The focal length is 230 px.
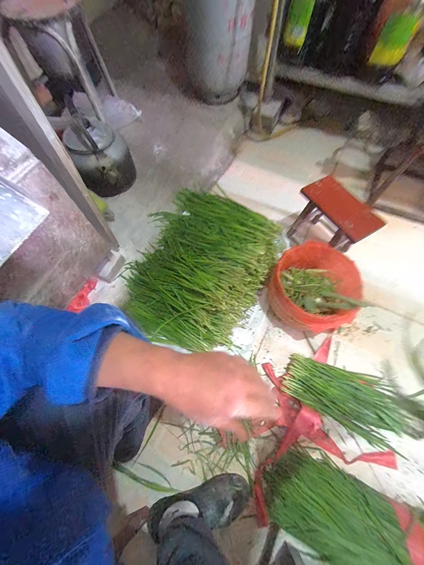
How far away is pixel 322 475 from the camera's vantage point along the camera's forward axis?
0.636m

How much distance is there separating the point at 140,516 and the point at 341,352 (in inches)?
31.87

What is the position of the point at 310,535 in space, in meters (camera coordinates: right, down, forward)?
(0.247, 0.634, 0.569)

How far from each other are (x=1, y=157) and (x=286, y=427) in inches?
38.89

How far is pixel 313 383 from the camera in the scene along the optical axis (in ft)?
2.450

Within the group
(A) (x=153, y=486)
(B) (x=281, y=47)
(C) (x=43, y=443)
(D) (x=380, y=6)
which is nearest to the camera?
(C) (x=43, y=443)

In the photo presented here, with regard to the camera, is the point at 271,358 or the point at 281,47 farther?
the point at 281,47

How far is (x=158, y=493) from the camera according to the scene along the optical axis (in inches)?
26.44

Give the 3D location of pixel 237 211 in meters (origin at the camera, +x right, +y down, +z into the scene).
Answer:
(0.117, -0.323, 1.034)

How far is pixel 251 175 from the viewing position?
1236 millimetres

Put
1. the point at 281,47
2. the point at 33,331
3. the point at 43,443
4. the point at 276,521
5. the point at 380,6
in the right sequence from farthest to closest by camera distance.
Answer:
the point at 281,47 > the point at 380,6 > the point at 276,521 > the point at 43,443 > the point at 33,331

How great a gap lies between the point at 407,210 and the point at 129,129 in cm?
147.3

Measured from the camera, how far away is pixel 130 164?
3.327 ft

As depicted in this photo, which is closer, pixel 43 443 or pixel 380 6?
pixel 43 443

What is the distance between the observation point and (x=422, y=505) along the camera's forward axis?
61.4 centimetres

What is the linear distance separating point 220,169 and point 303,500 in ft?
4.398

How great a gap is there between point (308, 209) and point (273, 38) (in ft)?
2.645

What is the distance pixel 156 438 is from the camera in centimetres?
72.9

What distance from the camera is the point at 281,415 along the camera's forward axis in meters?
0.722

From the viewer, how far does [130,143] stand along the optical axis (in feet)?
3.562

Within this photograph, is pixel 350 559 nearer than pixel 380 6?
Yes

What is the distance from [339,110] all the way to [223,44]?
0.665m

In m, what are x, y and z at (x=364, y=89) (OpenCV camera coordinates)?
(0.724, -0.916, 1.078)
